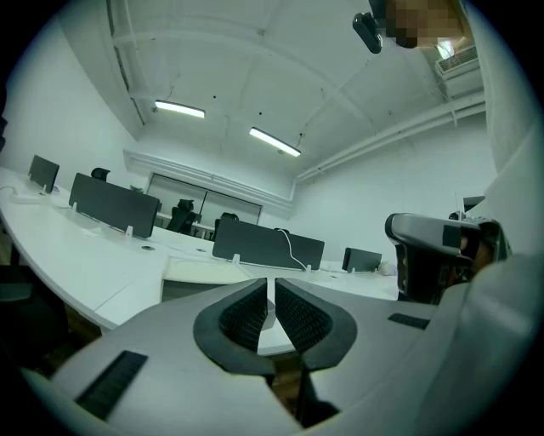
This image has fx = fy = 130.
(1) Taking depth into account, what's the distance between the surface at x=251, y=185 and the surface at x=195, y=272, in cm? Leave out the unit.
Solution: 360
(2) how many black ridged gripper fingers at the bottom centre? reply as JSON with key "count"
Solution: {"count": 2}
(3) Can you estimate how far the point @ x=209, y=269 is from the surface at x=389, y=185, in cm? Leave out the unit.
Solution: 275
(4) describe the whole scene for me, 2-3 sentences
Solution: Wide-angle view of a white-walled office with long white desks, dark divider panels and some black chairs in the back. The ceiling is white with exposed pipes and lit tube lights. A grey gripper with black ridged fingers fills the bottom of the frame, and someone is partly visible along the right side.
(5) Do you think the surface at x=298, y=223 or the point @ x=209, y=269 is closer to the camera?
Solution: point @ x=209, y=269
